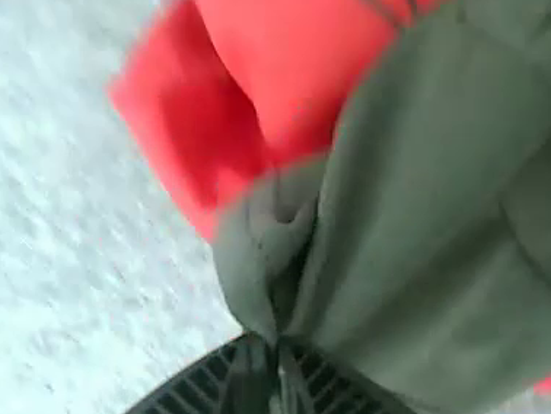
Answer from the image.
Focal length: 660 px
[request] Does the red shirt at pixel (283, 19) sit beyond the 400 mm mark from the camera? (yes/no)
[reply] no
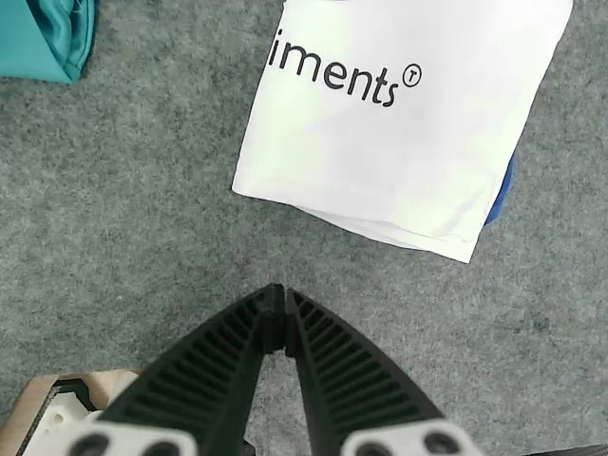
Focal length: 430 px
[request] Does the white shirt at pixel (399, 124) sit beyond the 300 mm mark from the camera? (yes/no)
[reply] no
